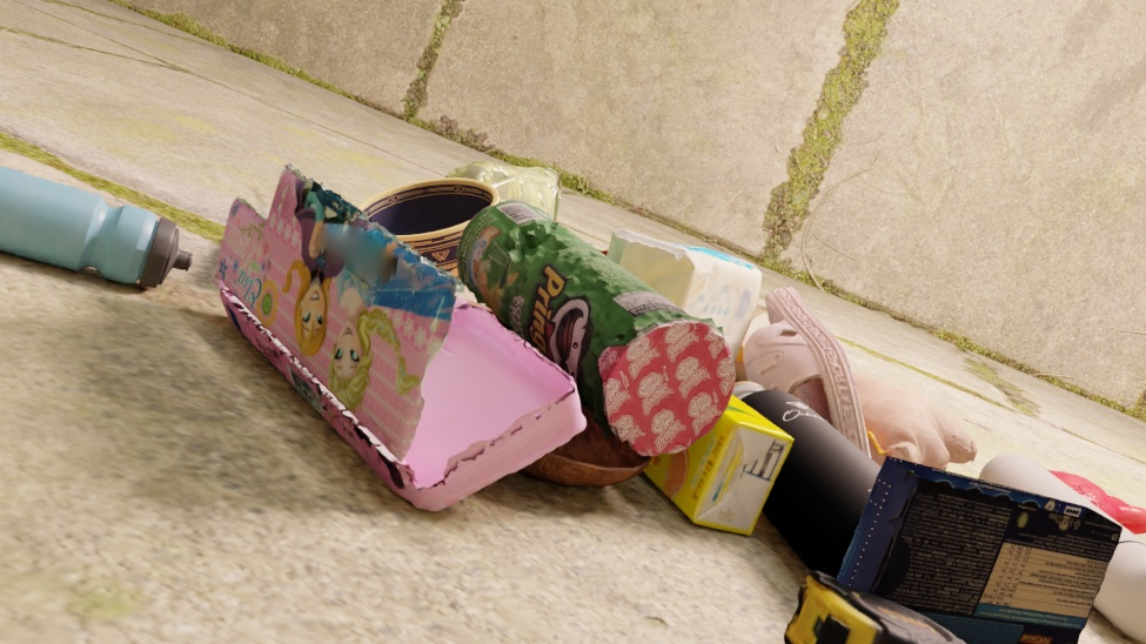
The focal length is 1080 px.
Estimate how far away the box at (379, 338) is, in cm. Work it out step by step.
Edges: (233, 201), (537, 461)
True span parallel to the image plane ≈ 18.2 cm
Span in pixels = √((537 - 233)² + (461 - 201)²) = 400 px
Depth = focal length · true span / span in pixels = 1080 · 18.2 / 400 = 49.1 cm
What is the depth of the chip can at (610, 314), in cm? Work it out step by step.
Edges: (463, 231), (718, 419)
True span parallel to the image plane ≈ 17.5 cm
Span in pixels = √((718 - 463)² + (419 - 231)²) = 317 px
Depth = focal length · true span / span in pixels = 1080 · 17.5 / 317 = 59.6 cm
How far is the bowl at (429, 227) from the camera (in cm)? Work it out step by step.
Edges: (363, 208), (457, 261)
True span parallel to the image plane ≈ 8.3 cm
Span in pixels = √((457 - 363)² + (261 - 208)²) = 108 px
Depth = focal length · true span / span in pixels = 1080 · 8.3 / 108 = 83.0 cm
